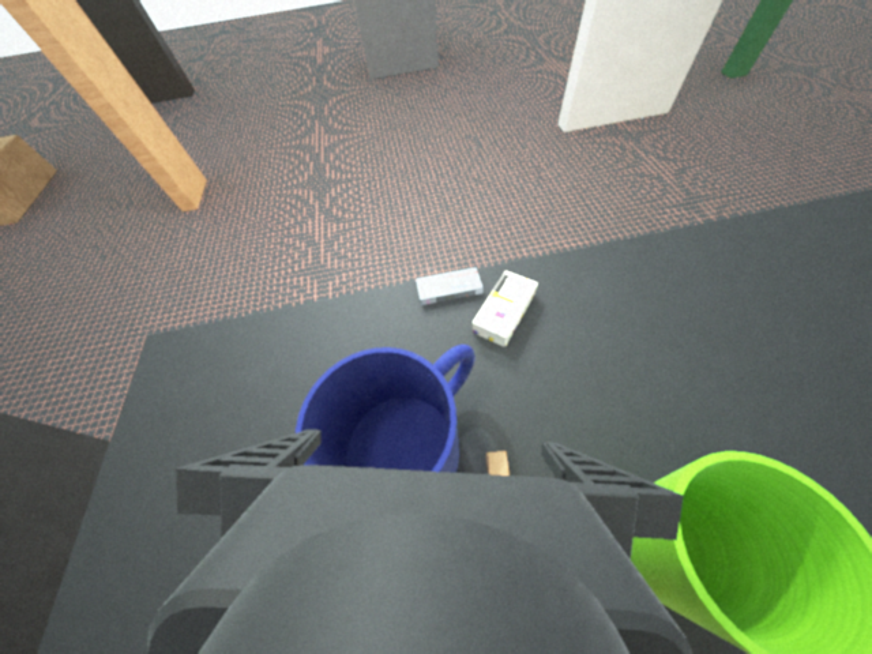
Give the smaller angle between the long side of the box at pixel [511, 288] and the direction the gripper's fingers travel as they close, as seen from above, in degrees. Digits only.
61
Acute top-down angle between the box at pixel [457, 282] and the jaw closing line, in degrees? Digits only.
13
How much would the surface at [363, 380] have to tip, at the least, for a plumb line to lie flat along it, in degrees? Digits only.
0
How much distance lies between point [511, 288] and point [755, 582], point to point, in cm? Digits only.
22.7
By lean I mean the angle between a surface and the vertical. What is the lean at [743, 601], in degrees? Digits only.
5
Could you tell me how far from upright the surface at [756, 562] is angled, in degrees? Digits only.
5
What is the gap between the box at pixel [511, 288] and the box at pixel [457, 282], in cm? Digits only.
1.2
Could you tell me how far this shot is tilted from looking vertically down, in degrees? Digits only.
33
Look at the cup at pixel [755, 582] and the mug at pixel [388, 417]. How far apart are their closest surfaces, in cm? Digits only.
8.9
